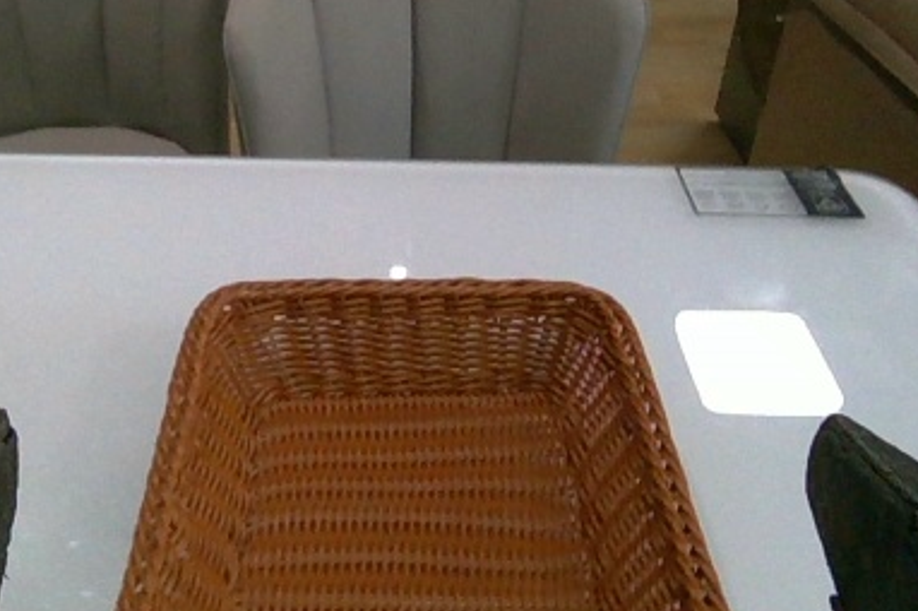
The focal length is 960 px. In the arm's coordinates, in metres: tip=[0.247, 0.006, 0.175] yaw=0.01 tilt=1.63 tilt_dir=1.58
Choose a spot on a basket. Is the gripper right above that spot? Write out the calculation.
Basket: pixel (421, 568)
Where the gripper would land: below the image
Gap right in the image ~ 0.024 m
Gap up in the image ~ 0.256 m
Image right, in the arm's axes = (cos(yaw), sin(yaw)) = (cos(0.01), sin(0.01)) = (1.000, 0.010)
Image up, in the arm's axes = (-sin(yaw), cos(yaw)) = (-0.010, 1.000)
Move = gap right * image right + gap up * image up = 0.024 * (1.000, 0.010) + 0.256 * (-0.010, 1.000) = (0.021, 0.256) m
New position = tip + move = (0.247, 0.006) + (0.021, 0.256) = (0.268, 0.262) m
Distance to move = sqrt(0.021**2 + 0.256**2) = 0.257 m
Lined up (within 0.02 m)? 0.257 >= 0.02, so no
